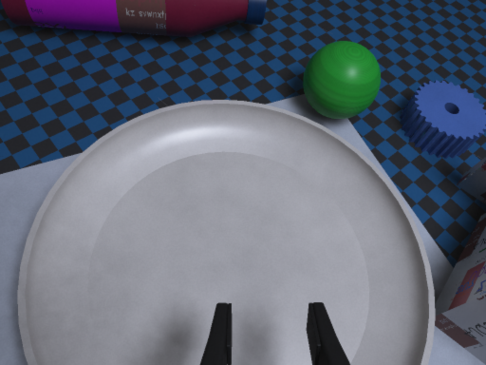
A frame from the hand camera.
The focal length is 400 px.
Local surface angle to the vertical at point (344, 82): 40°
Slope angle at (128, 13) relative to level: 85°
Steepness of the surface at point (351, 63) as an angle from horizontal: 21°
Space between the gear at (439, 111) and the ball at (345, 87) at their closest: 2.8 centimeters
